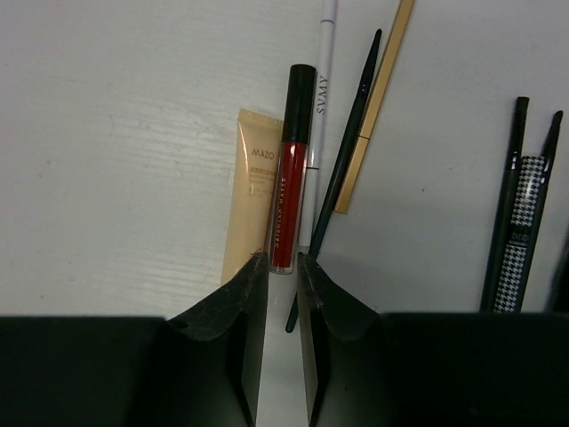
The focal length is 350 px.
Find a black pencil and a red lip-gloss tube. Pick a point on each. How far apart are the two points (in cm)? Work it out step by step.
Black pencil: pixel (358, 107), depth ≈ 17.6 cm
Red lip-gloss tube: pixel (303, 75), depth ≈ 17.1 cm
Offset across the image ≈ 3.1 cm
Depth offset = 17.6 - 17.1 = 0.5 cm
Total distance = √(offset across the image² + depth offset²) = √(3.1² + 0.5²) = 3.1 cm
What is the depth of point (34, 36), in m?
0.186
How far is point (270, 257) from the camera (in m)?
0.180
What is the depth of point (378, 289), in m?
0.183
